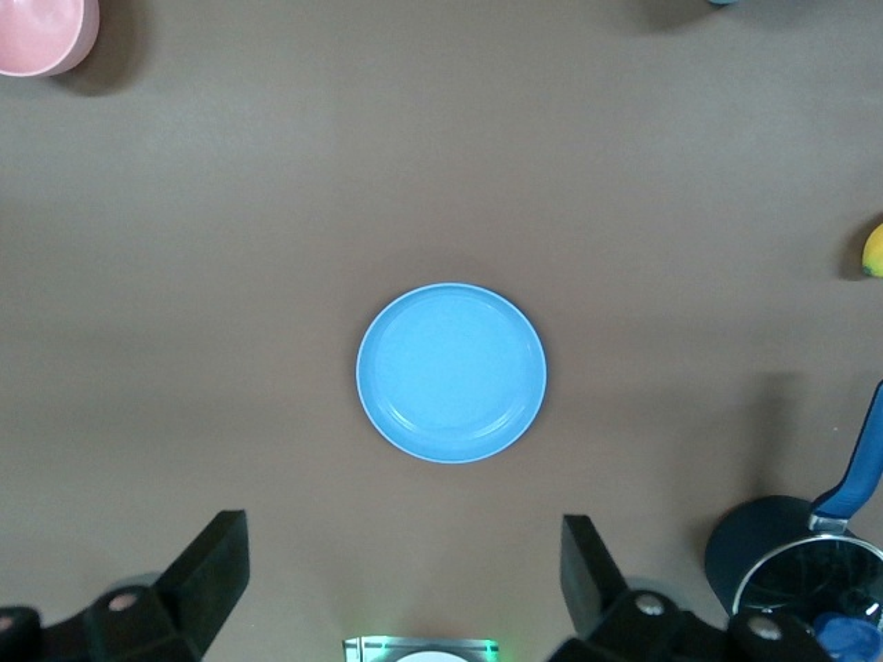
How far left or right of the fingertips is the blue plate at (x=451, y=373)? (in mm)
22 mm right
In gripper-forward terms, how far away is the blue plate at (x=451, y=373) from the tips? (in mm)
~417 mm
